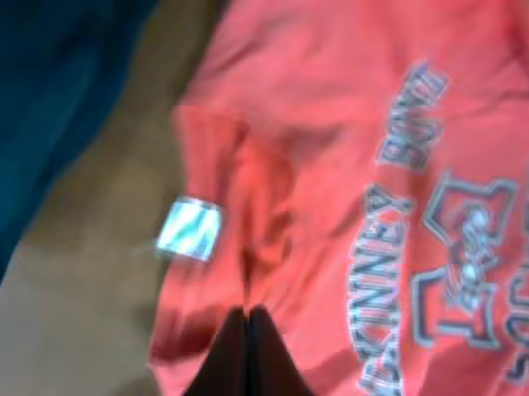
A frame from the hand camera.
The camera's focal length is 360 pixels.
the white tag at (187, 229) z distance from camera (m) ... 0.234
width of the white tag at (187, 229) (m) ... 0.036
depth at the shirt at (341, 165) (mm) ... 263
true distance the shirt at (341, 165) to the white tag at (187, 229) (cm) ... 11.9
